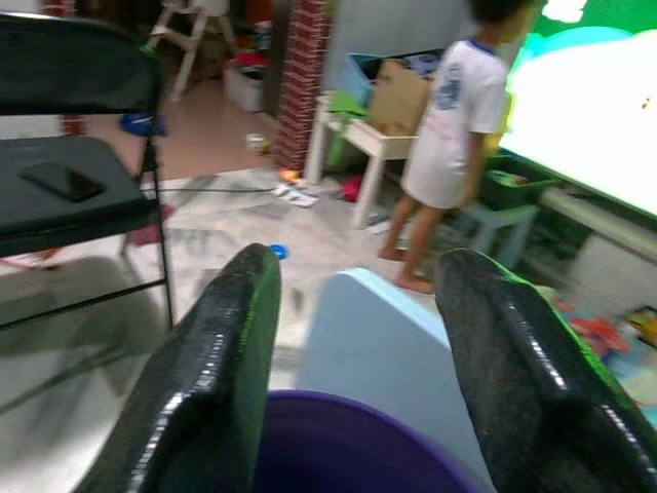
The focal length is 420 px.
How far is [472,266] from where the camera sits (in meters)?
0.09

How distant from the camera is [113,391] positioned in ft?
3.15

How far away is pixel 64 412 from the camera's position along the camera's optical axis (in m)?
0.90

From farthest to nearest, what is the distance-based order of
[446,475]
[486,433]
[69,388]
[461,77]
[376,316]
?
[461,77]
[69,388]
[376,316]
[446,475]
[486,433]

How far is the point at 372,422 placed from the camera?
316 mm

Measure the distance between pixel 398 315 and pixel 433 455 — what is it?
0.363 ft

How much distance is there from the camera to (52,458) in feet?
2.74

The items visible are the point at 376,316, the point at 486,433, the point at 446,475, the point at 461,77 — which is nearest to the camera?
the point at 486,433

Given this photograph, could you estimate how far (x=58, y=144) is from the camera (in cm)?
102.6

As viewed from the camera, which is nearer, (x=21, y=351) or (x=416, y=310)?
(x=416, y=310)

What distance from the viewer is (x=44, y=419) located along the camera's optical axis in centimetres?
88.6

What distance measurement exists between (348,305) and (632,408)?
13.70 inches

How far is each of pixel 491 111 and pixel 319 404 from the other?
107.7cm

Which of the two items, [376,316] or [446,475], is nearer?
[446,475]

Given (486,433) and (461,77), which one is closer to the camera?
(486,433)

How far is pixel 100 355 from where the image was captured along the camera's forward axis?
1.03 m

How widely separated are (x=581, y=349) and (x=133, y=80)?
3.009ft

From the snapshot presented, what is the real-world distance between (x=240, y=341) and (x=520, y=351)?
0.04m

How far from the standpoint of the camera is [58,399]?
0.92 m

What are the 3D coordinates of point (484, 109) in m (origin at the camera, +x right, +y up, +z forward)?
(0.442, 0.366, 1.170)

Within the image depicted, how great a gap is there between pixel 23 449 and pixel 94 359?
0.22m

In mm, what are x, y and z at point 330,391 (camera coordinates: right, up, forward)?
(4, -161, 445)

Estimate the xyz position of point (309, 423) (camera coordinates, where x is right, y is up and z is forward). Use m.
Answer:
(-0.013, -0.147, 0.336)
